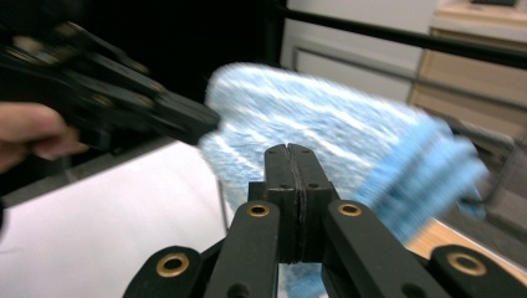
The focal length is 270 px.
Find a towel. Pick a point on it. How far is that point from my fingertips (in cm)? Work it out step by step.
Where the fingertips would meet: at (284, 164), depth ≈ 11.2 cm
Towel: at (403, 168), depth ≈ 10.0 cm
Forward = object depth - fingertip depth = 10.0 - 11.2 = -1.2 cm
Right of the fingertips ≈ 4.3 cm
Down from the fingertips ≈ 0.1 cm
Straight-line distance = √(forward² + right² + down²) = √((-1.2)² + 4.3² + 0.1²) = 4.5 cm
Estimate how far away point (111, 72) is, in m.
0.176
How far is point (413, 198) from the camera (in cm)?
10.1
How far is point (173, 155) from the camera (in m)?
0.560
